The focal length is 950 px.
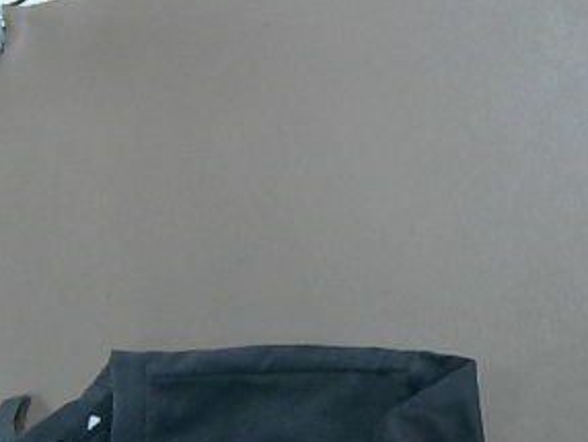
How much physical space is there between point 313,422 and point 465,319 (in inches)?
3.23

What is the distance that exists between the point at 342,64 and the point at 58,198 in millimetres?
170

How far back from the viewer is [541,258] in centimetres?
42.2

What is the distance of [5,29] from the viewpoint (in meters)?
0.605

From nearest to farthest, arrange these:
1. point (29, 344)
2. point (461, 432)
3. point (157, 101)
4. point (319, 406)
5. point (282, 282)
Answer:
point (461, 432) → point (319, 406) → point (282, 282) → point (29, 344) → point (157, 101)

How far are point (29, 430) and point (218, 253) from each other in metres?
0.120

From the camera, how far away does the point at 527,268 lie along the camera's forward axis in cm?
42.2

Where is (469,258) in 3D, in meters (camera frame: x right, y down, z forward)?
(0.081, 0.017, 0.436)

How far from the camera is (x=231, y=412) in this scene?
43.8 cm

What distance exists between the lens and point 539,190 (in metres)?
0.439

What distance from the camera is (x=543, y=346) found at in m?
0.402

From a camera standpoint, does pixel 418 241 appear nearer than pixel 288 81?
Yes

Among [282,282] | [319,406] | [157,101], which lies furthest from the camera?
[157,101]

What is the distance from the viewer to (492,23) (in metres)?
0.496

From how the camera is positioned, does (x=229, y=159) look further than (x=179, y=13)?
No

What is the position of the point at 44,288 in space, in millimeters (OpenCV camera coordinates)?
(-127, 35, 514)

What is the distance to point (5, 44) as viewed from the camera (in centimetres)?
60.4

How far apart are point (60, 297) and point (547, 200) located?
0.827 feet

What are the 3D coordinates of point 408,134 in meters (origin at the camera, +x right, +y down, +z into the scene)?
(0.058, -0.044, 0.481)

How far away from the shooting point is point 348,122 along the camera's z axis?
497 mm

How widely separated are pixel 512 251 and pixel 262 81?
18.0 centimetres

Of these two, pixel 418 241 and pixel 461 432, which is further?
pixel 418 241

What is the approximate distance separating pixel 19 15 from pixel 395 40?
24.3 cm
